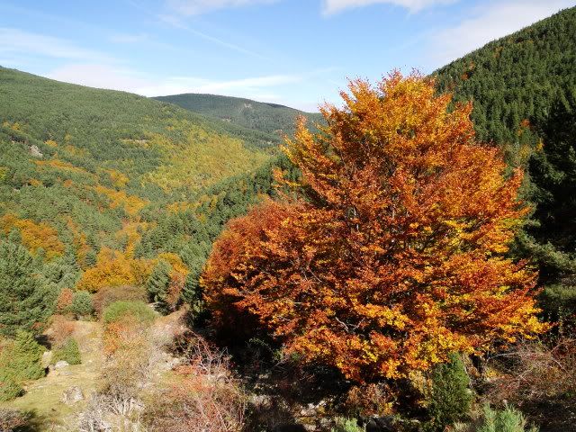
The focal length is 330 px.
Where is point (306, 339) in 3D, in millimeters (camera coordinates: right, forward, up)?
(638, 11570, -4281)

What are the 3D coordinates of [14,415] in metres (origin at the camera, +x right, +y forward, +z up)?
(-14.85, 18.19, -10.84)

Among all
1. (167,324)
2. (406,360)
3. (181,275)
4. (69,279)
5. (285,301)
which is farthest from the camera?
(69,279)

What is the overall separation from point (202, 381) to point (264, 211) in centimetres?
1928

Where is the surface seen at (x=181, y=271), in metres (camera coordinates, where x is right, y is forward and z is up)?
(-19.92, 62.47, -10.34)

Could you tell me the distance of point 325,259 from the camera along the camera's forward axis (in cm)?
1294

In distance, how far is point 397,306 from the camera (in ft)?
36.9

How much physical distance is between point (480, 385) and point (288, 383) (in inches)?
361

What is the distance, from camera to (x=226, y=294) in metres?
27.8

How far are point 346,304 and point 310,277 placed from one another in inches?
91.8

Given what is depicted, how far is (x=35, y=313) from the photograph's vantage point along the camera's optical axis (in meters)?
35.8

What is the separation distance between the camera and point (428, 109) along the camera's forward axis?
43.6ft

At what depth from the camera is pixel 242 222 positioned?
32250mm

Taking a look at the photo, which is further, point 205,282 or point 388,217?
point 205,282

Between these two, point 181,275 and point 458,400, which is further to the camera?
point 181,275

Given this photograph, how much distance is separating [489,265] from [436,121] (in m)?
5.80

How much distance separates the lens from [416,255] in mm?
11266

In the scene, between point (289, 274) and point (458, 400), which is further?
point (289, 274)

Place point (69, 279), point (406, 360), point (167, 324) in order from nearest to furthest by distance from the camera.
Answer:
point (406, 360) → point (167, 324) → point (69, 279)

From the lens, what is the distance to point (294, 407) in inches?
631

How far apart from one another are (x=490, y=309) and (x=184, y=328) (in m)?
35.2

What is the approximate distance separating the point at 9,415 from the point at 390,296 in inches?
816

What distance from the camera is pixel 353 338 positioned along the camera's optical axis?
11266 millimetres
